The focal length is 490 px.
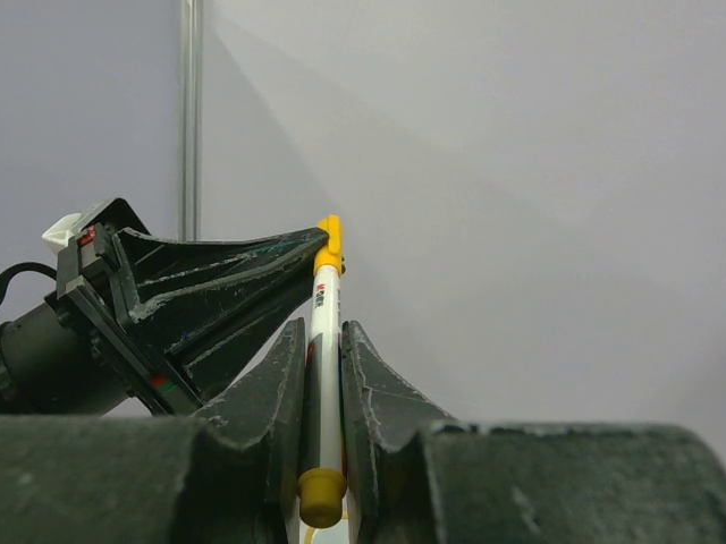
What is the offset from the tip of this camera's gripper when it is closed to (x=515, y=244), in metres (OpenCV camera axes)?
(0.229, -0.057, 0.569)

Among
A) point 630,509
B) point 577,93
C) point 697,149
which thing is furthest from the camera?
point 577,93

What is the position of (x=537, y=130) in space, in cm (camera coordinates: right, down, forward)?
(24.2, -19.7, 70.0)

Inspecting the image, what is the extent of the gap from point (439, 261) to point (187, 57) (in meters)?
0.615

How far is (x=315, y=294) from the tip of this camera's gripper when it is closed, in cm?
2.6

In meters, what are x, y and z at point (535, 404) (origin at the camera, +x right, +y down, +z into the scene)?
(0.247, 0.190, 0.718)

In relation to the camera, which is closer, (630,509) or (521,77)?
(630,509)

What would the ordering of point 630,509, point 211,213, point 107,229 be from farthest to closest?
point 211,213
point 107,229
point 630,509

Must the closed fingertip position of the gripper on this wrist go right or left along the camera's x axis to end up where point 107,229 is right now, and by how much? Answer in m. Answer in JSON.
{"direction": "left", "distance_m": 0.123}

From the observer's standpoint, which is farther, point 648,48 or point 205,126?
point 205,126

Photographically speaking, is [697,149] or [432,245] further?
[432,245]

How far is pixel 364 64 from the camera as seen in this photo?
0.792 metres

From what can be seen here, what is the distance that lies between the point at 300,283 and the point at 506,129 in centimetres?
59.8

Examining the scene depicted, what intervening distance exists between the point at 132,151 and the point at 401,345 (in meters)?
0.567

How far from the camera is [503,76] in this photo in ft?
2.344

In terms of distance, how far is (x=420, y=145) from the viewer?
30.03 inches

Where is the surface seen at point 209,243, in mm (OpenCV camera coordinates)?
(-70, -13, 220)

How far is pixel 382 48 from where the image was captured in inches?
30.68

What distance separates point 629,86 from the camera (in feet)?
2.155

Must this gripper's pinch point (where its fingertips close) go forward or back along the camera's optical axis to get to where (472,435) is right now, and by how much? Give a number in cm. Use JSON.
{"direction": "back", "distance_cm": 11.5}

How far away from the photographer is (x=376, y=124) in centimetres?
78.8

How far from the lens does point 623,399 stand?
0.677m

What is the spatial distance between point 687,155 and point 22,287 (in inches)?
34.87

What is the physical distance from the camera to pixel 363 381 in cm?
9.6

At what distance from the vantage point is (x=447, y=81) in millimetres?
744

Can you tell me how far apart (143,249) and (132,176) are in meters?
0.684

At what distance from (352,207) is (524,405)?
0.399 meters
